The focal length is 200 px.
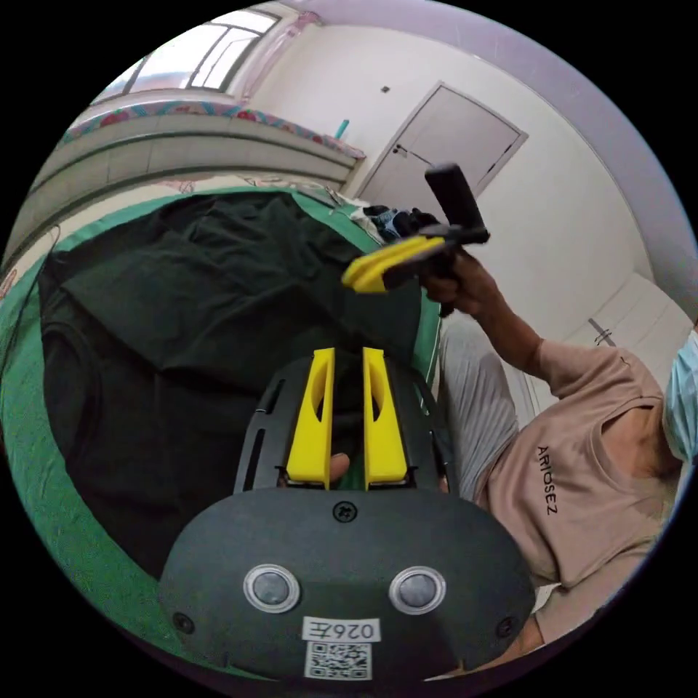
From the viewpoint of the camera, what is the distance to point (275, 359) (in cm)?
20.3

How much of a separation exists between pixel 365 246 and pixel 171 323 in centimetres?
54.2

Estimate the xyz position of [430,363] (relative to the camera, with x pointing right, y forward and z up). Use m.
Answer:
(0.145, 0.373, -0.016)

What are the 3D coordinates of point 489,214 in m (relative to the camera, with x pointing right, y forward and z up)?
(1.370, 1.496, 1.411)

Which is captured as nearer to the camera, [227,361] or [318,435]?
[318,435]

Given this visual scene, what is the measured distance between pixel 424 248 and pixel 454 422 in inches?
15.43

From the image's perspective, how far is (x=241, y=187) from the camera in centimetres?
43.4

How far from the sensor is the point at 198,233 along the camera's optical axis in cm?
23.2

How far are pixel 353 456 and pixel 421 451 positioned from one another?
0.147m

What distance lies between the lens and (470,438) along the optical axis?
377 mm

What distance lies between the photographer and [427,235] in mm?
185

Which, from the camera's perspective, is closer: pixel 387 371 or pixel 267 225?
pixel 387 371

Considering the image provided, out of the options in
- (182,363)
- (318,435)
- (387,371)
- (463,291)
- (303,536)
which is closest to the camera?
(303,536)

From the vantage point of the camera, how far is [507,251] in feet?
5.304

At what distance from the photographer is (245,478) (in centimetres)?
5.8

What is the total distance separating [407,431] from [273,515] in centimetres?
5.6

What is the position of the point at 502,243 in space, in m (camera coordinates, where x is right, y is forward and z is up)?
(1.535, 1.595, 1.155)

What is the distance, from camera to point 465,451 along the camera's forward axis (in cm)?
37.9

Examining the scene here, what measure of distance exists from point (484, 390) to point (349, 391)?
0.320 meters

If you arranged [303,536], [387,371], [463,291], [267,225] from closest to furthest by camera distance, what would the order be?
[303,536] < [387,371] < [463,291] < [267,225]

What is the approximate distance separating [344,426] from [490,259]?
2387 millimetres

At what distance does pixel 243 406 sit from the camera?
0.527 ft

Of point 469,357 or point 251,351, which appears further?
point 469,357
